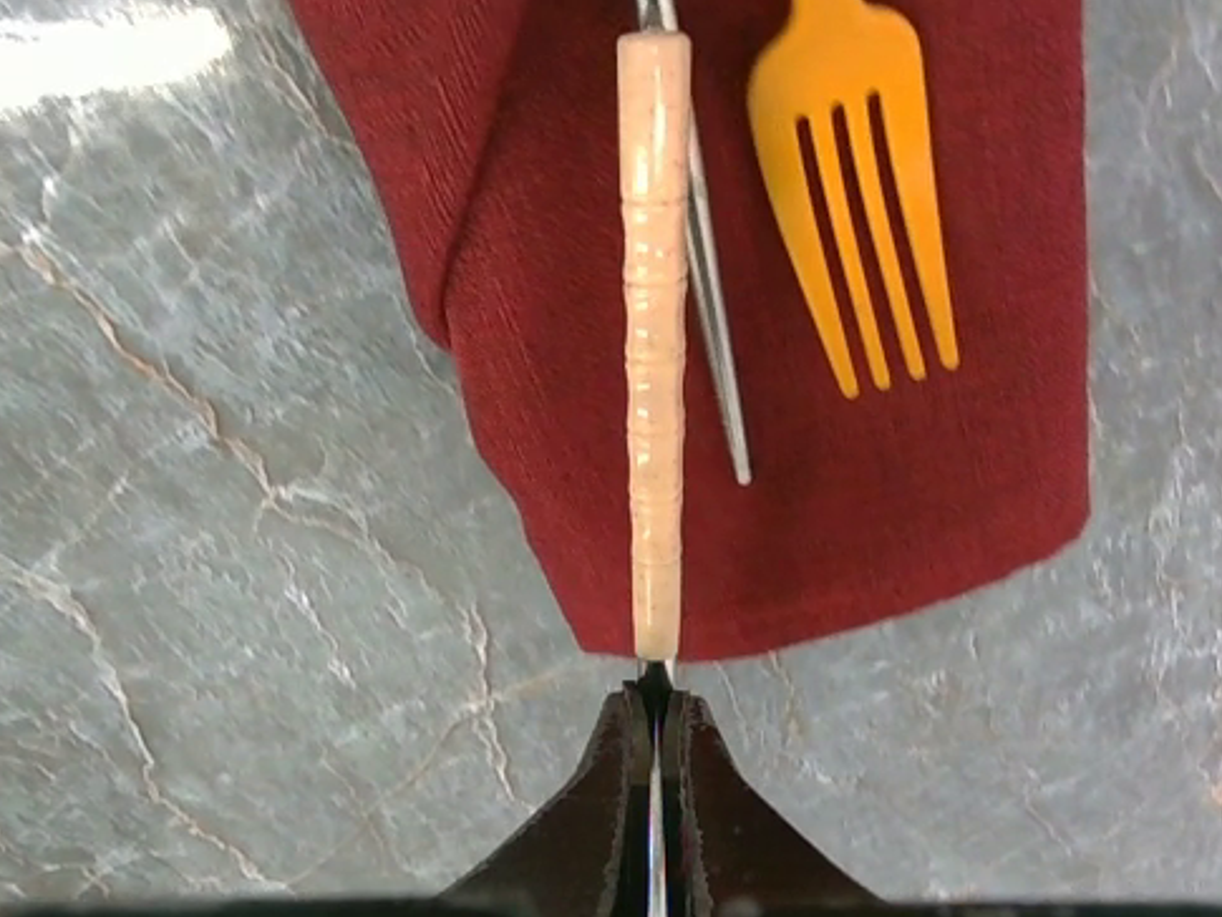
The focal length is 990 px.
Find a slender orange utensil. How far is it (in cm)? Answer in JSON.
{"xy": [847, 56], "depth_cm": 11.6}
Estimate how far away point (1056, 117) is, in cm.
12.8
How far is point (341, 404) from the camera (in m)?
0.163
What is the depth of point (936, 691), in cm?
25.9
